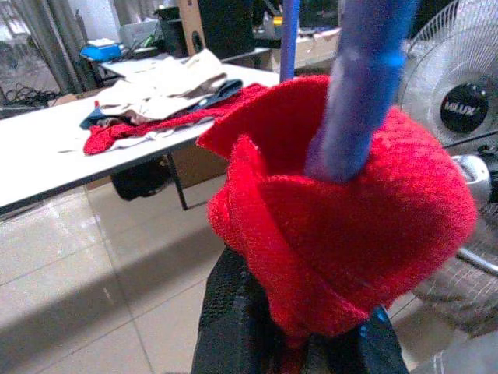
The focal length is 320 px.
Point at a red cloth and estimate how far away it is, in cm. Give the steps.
Pixel: (332, 251)
Edge pixels: (266, 92), (398, 295)
Apparent size = sqrt((398 - 266)^2 + (295 - 92)^2) = 242 px
Actual size ≈ 4.4 cm
Depth = focal length * actual size / apparent size = 320 * 4.4 / 242 = 5.8 cm
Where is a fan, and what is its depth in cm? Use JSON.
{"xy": [448, 87], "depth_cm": 62.5}
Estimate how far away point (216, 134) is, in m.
0.068
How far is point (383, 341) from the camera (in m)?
0.063
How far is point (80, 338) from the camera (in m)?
1.059
